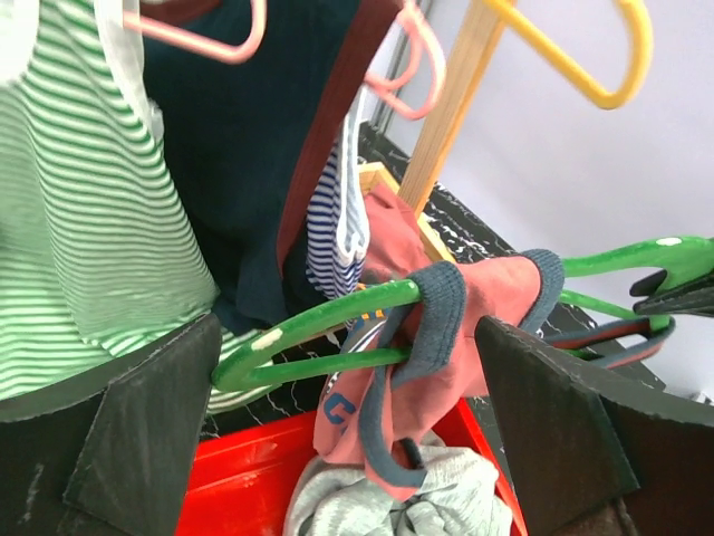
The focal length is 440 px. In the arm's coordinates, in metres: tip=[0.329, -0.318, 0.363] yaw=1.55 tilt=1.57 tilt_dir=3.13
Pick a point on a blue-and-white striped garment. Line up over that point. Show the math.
Blue-and-white striped garment: pixel (338, 226)
Spot straight below the gripper: (353, 328)
Error right in the image ≈ 0.008 m (as if seen from straight overhead; perspective puts the point's pixel left of the landing spot)
Error up in the image ≈ 0.128 m
Image right, in the arm's axes = (cos(yaw), sin(yaw)) = (cos(1.55), sin(1.55)) = (0.021, 1.000)
Image up, in the arm's axes = (-sin(yaw), cos(yaw)) = (-1.000, 0.021)
Move = error right × image right + error up × image up = 0.008 × (0.021, 1.000) + 0.128 × (-1.000, 0.021) = (-0.128, 0.011) m
Target = tip + move = (0.329, -0.318) + (-0.128, 0.011) = (0.201, -0.307) m
Length of the move = √((-0.128)² + 0.011²) = 0.128 m
Lined up before the move (within 0.02 m)? 0.128 ≥ 0.02, so no
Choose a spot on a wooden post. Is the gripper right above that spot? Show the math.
Wooden post: pixel (482, 27)
Spot straight below the gripper: (353, 328)
Error right in the image ≈ 0.137 m
Error up in the image ≈ 0.410 m
Image right, in the arm's axes = (cos(yaw), sin(yaw)) = (cos(1.55), sin(1.55)) = (0.021, 1.000)
Image up, in the arm's axes = (-sin(yaw), cos(yaw)) = (-1.000, 0.021)
Move = error right × image right + error up × image up = 0.137 × (0.021, 1.000) + 0.410 × (-1.000, 0.021) = (-0.407, 0.146) m
Target = tip + move = (0.329, -0.318) + (-0.407, 0.146) = (-0.078, -0.172) m
Length of the move = √((-0.407)² + 0.146²) = 0.432 m
Lined up (within 0.02 m)? 0.432 ≥ 0.02, so no
